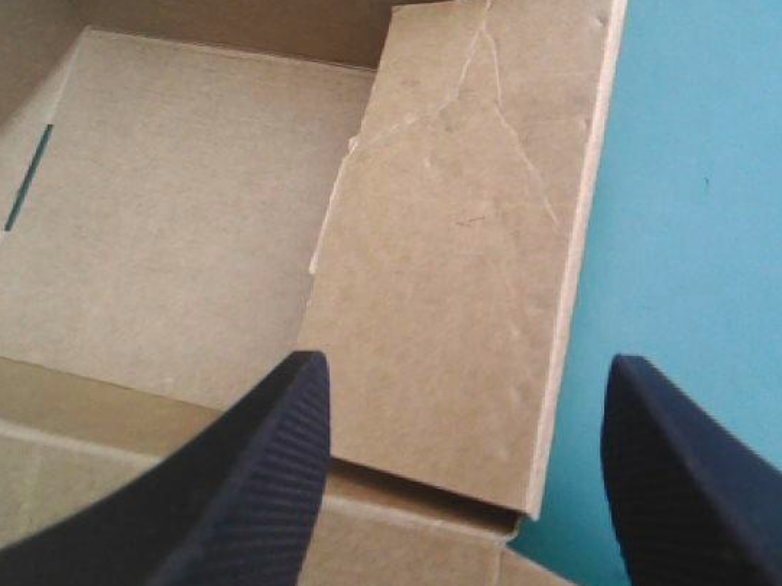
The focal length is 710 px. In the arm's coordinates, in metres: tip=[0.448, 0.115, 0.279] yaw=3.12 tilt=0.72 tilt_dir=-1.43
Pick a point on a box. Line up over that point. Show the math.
Box: pixel (288, 136)
Spot straight below the gripper: (501, 431)
Gap right in the picture ≈ -0.112 m
Gap up in the picture ≈ 0.144 m
Picture right, in the arm's axes = (cos(yaw), sin(yaw)) = (cos(3.12), sin(3.12)) = (-1.000, 0.022)
Picture up, in the arm's axes = (-sin(yaw), cos(yaw)) = (-0.022, -1.000)
Move = gap right × picture right + gap up × picture up = -0.112 × (-1.000, 0.022) + 0.144 × (-0.022, -1.000) = (0.109, -0.146) m
Goal = tip + move = (0.448, 0.115) + (0.109, -0.146) = (0.557, -0.031) m
Length of the move = √(0.109² + (-0.146)²) = 0.182 m
Lined up to begin with (within 0.02 m)? 0.182 ≥ 0.02, so no
